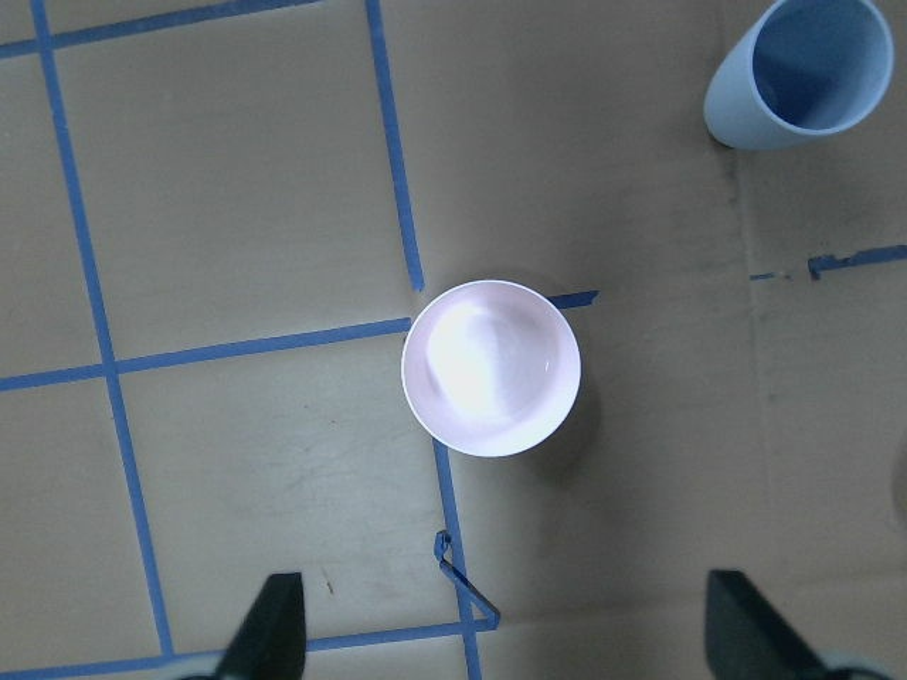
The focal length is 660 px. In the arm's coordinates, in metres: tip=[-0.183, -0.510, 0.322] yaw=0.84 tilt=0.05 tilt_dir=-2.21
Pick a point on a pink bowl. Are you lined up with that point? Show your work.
Pink bowl: pixel (491, 367)
Where the gripper would land: (495, 372)
Offset right in the picture ≈ -0.003 m
Offset up in the picture ≈ 0.004 m
Picture right, in the arm's axes = (cos(yaw), sin(yaw)) = (cos(0.84), sin(0.84)) = (0.667, 0.745)
Picture up, in the arm's axes = (-sin(yaw), cos(yaw)) = (-0.745, 0.667)
Move = offset right · picture right + offset up · picture up = -0.003 · (0.667, 0.745) + 0.004 · (-0.745, 0.667) = (-0.005, 0.000) m
Goal = tip + move = (-0.183, -0.510) + (-0.005, 0.000) = (-0.188, -0.510) m
Distance to move = √((-0.005)² + 0.000²) = 0.005 m
Lined up (within 0.02 m)? 0.005 < 0.02, so yes
